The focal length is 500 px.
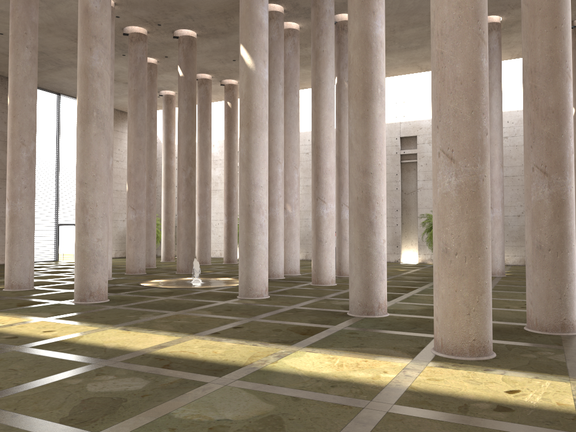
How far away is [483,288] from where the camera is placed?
6.88 m

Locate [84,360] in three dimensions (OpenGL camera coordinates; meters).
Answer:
(-2.77, -1.96, -6.78)

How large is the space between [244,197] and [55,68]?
742 inches

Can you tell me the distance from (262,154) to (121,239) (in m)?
25.0

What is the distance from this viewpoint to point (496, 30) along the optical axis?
20239 mm

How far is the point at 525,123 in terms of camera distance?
899 centimetres

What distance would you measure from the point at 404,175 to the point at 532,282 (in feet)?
68.7

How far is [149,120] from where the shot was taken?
24917 mm

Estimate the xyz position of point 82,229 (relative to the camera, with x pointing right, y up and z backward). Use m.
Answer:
(-5.08, -0.34, -12.37)

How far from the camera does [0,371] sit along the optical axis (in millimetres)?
6226

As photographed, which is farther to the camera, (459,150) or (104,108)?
(104,108)

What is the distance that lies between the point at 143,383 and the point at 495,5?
63.7ft

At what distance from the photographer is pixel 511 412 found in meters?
4.81

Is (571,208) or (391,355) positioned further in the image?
(571,208)

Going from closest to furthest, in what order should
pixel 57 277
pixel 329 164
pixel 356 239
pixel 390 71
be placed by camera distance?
pixel 356 239
pixel 329 164
pixel 57 277
pixel 390 71

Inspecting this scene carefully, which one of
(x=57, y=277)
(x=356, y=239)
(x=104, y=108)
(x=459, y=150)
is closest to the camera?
(x=459, y=150)

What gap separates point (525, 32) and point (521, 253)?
1962cm

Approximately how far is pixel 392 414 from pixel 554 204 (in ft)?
18.5

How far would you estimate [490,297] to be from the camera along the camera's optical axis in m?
6.98

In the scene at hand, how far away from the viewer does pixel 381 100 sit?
10.5 m

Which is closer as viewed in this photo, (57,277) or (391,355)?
(391,355)

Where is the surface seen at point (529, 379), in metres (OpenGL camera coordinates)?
(2.85, -1.93, -5.88)

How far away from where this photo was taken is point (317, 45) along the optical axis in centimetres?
1674
